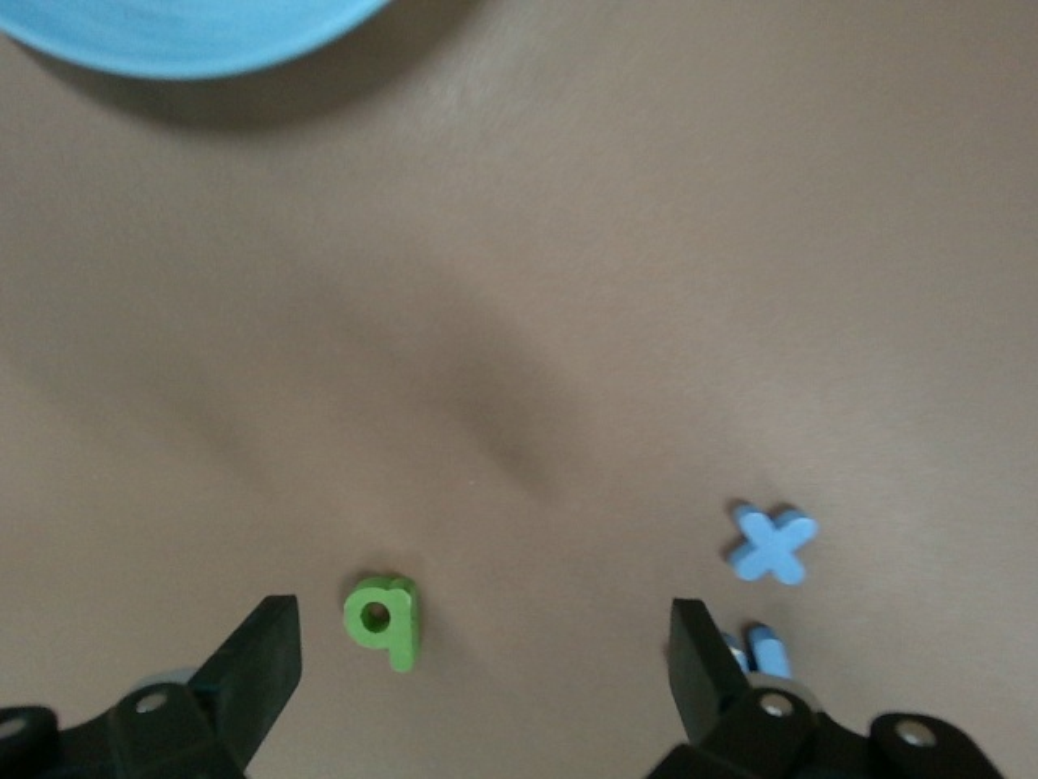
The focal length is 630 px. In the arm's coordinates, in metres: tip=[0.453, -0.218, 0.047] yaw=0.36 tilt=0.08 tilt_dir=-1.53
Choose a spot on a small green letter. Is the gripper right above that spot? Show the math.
Small green letter: pixel (380, 617)
Spot straight below the gripper: (498, 550)
Offset right in the picture: about -0.043 m
Offset up in the picture: about -0.026 m
Picture right, in the arm's axes = (cos(yaw), sin(yaw)) = (cos(0.36), sin(0.36)) = (0.936, 0.352)
Picture up, in the arm's axes = (-sin(yaw), cos(yaw)) = (-0.352, 0.936)
Move = offset right * picture right + offset up * picture up = -0.043 * (0.936, 0.352) + (-0.026) * (-0.352, 0.936) = (-0.031, -0.039) m
Goal = tip + move = (0.453, -0.218) + (-0.031, -0.039) = (0.422, -0.257) m
Length of the move = sqrt((-0.031)^2 + (-0.039)^2) = 0.050 m
Lined up (within 0.02 m)? 0.050 >= 0.02, so no
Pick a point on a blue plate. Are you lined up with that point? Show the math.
Blue plate: pixel (153, 39)
Spot straight below the gripper: (498, 550)
Offset right in the picture: about -0.093 m
Offset up in the picture: about 0.160 m
Picture right, in the arm's axes = (cos(yaw), sin(yaw)) = (cos(0.36), sin(0.36)) = (0.936, 0.352)
Picture up, in the arm's axes = (-sin(yaw), cos(yaw)) = (-0.352, 0.936)
Move = offset right * picture right + offset up * picture up = -0.093 * (0.936, 0.352) + 0.160 * (-0.352, 0.936) = (-0.143, 0.117) m
Goal = tip + move = (0.453, -0.218) + (-0.143, 0.117) = (0.310, -0.101) m
Length of the move = sqrt((-0.143)^2 + 0.117^2) = 0.185 m
Lined up (within 0.02 m)? 0.185 >= 0.02, so no
